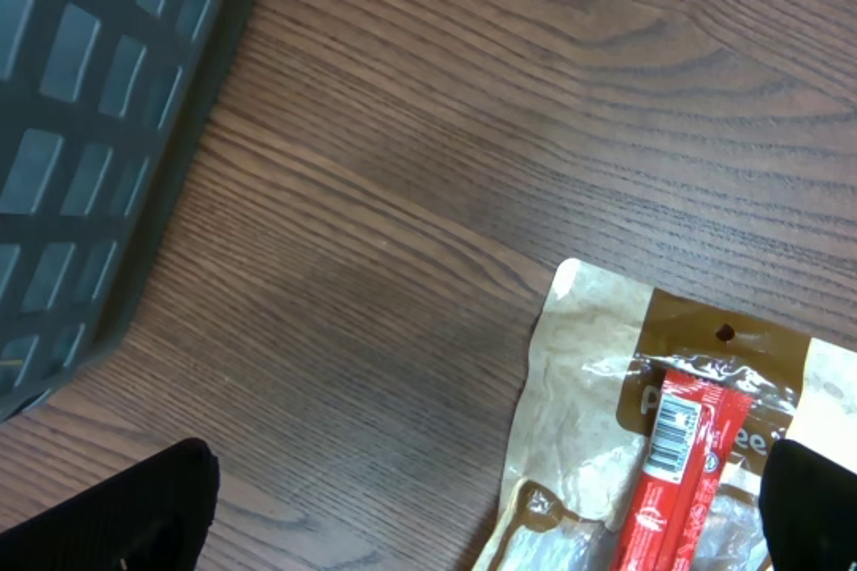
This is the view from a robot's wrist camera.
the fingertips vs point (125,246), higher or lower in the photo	Lower.
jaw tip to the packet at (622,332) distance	6 inches.
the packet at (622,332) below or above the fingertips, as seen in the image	Above.
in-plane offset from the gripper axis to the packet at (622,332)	3 inches to the right, then 2 inches down.
